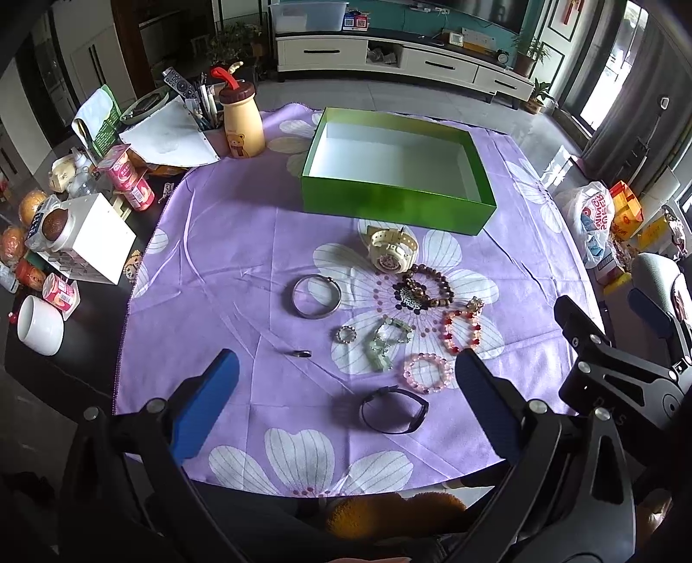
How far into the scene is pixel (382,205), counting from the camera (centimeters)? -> 35.5 cm
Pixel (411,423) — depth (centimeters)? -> 26.1 cm
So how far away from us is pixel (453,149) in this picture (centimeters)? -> 45.3 cm
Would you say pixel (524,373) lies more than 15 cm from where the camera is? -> yes
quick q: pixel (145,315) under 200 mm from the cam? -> no
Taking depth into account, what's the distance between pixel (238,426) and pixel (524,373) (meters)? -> 0.371 m
